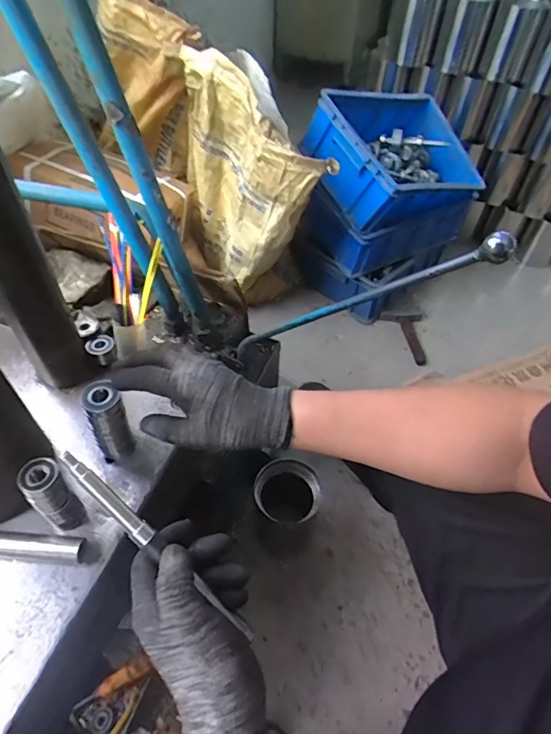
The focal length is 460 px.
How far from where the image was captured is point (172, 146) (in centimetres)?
118.6

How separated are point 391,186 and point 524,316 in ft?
3.41

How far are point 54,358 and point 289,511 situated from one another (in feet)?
1.90

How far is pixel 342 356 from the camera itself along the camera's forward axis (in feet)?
4.08

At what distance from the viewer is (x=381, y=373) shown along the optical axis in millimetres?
1232

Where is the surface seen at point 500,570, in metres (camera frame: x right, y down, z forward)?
(0.229, 0.207, 0.471)

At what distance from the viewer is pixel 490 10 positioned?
42.67 inches

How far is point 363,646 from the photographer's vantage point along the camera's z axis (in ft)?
2.69

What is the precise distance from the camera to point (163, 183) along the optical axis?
3.603 feet

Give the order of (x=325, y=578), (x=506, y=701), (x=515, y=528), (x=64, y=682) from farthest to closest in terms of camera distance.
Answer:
(x=325, y=578) → (x=64, y=682) → (x=515, y=528) → (x=506, y=701)

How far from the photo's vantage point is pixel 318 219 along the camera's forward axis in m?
1.22

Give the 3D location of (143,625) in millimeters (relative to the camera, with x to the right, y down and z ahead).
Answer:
(-95, 186, 333)

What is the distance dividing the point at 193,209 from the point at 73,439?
0.77m

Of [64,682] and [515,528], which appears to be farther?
[64,682]

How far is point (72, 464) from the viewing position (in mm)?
356

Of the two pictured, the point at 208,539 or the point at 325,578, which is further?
the point at 325,578

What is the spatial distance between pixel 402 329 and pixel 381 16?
63.44 inches

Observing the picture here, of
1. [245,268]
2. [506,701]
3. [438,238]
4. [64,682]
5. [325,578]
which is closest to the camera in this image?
[506,701]

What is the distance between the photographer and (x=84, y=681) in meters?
0.74

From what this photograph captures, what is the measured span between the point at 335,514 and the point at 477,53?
4.015 feet

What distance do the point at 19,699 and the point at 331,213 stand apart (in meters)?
1.07

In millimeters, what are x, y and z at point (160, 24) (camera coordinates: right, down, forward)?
(-224, -672, 905)

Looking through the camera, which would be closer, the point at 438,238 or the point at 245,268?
the point at 245,268
